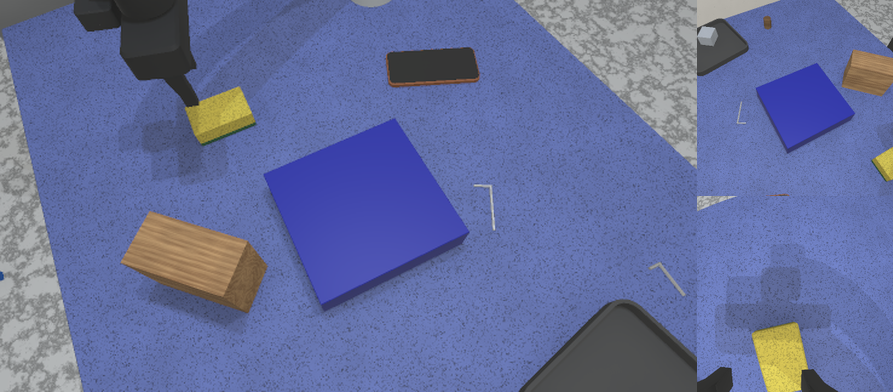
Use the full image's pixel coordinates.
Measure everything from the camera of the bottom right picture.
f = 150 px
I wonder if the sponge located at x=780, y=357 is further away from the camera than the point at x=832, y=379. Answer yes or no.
no
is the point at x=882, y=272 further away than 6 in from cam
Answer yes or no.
yes
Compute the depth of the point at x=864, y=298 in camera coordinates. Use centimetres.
21.9 cm
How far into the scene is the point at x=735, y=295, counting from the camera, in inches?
7.9 in
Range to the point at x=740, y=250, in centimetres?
20.9 cm
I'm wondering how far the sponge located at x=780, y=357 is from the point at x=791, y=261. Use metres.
0.128 m
